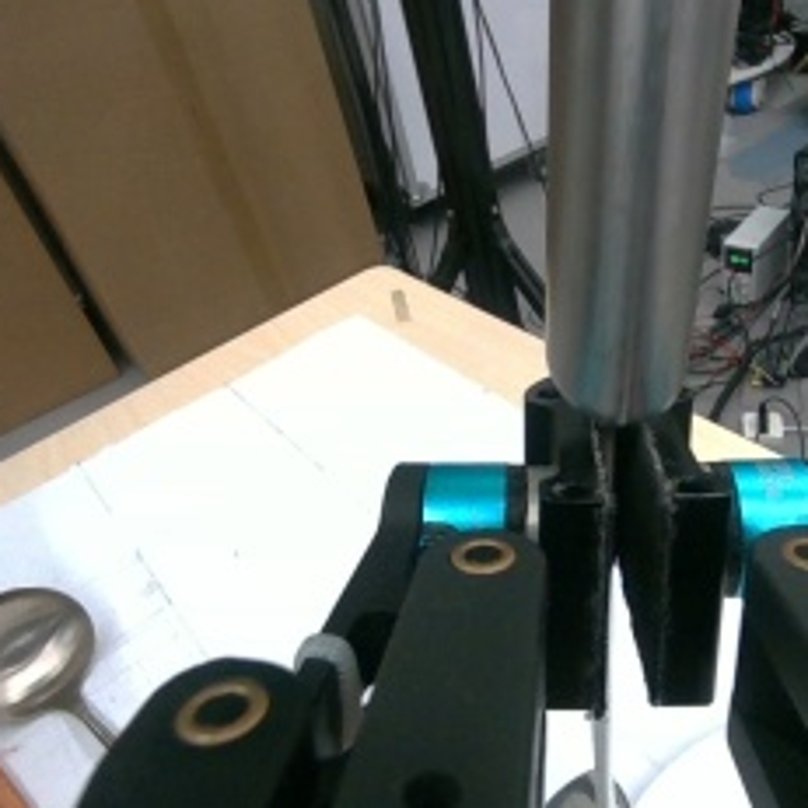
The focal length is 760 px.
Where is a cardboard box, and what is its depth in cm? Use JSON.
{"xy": [152, 85], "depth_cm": 170.1}
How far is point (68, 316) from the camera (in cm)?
185.1
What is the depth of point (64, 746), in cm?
39.6
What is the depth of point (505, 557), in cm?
6.9
